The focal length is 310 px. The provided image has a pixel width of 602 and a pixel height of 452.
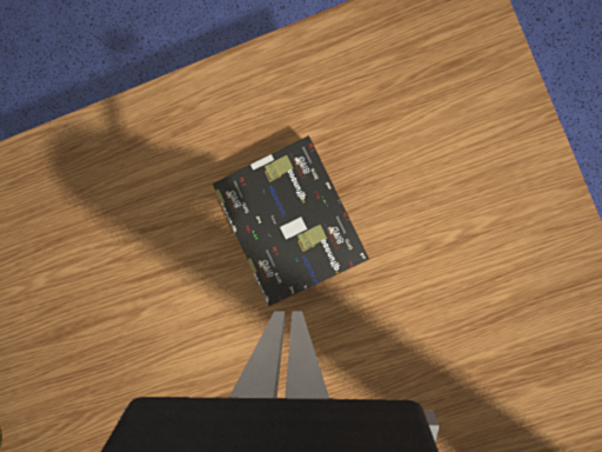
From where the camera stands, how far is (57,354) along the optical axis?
335mm

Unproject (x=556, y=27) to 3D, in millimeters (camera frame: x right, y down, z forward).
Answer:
(860, -666, 1037)

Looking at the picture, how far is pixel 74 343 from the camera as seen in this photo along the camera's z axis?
33.4cm

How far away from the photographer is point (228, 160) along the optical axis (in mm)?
327

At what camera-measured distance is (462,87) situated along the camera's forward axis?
31.1 centimetres

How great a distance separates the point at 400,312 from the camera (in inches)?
12.17

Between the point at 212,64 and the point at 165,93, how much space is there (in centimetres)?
6.0

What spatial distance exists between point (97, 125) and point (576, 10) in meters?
1.48

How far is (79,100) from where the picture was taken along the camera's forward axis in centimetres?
115.9

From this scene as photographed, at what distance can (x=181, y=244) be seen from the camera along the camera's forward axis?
0.33 meters

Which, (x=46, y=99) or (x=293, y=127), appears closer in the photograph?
(x=293, y=127)

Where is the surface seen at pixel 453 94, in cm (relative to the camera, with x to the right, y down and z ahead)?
(15.4, -13.3, 31.2)

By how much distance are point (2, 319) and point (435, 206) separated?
0.48m

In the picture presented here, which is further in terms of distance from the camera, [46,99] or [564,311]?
[46,99]

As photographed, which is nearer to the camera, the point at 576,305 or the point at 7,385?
the point at 576,305

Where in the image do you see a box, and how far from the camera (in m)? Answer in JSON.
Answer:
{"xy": [289, 221], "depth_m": 0.281}

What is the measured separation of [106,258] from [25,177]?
133 millimetres

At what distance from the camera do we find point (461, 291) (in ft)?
1.00
